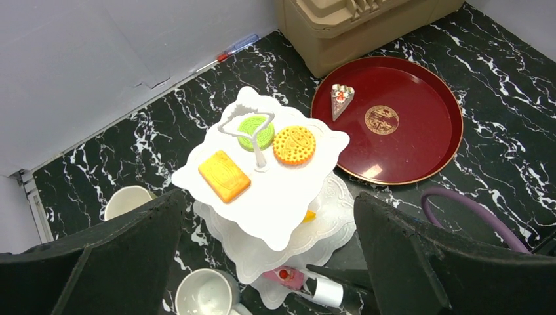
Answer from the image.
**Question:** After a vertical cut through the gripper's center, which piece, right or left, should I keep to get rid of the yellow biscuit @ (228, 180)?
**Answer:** Right.

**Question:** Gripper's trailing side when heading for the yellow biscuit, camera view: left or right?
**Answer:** Right.

